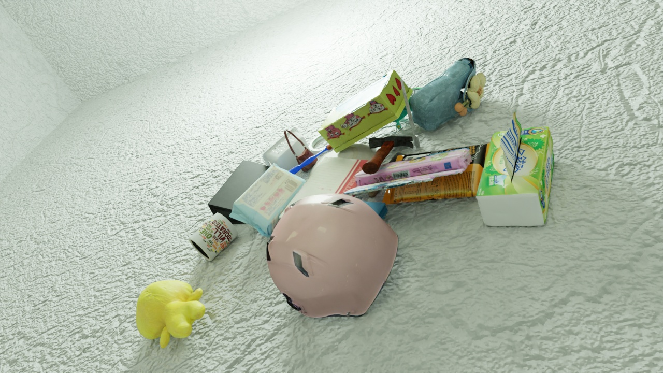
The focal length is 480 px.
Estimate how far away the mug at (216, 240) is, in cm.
114.2
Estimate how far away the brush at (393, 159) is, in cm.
108.5
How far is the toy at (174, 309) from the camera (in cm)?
96.6
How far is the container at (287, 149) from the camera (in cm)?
130.1
